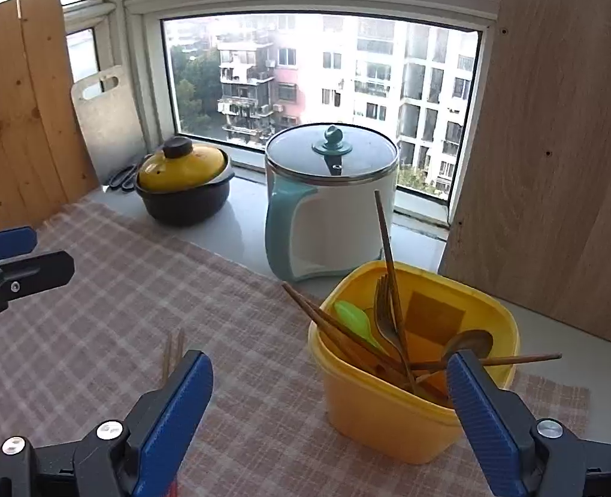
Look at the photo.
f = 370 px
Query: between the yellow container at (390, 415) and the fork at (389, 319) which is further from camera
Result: The fork lies farther out.
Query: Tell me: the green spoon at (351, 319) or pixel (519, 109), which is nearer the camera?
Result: The green spoon at (351, 319), it seems.
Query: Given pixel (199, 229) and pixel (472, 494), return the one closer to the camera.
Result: I'd say pixel (472, 494).
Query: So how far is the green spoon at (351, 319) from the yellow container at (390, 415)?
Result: The distance is about 7.9cm.
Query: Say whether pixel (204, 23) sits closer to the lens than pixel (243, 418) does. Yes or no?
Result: No.
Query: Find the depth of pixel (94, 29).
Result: 59.5cm or so.
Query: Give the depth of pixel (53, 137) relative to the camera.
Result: Looks like 56.7cm.
